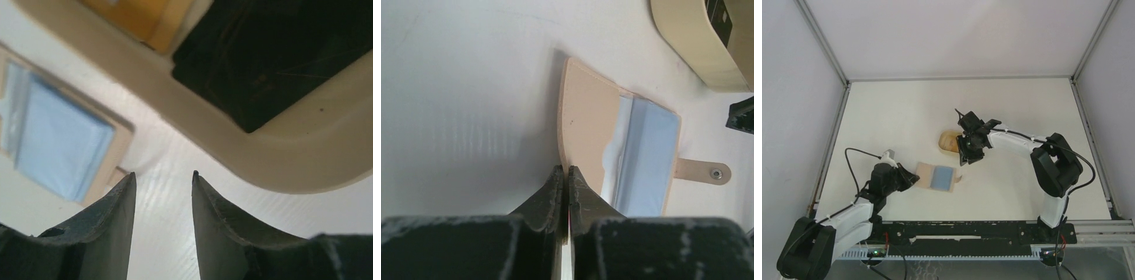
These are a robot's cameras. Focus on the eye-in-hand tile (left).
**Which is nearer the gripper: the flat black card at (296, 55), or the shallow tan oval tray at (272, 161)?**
the shallow tan oval tray

